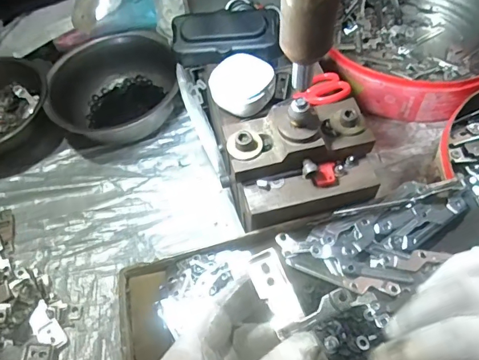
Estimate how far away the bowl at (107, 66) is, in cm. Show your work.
Edges: (47, 86), (178, 86)
Actual size ≈ 16.2 cm
Apparent size = 178 - 47 = 131 px
Focal length ≈ 440 px
Distance from the camera = focal length × actual size / apparent size = 440 × 16.2 / 131 = 54.4 cm
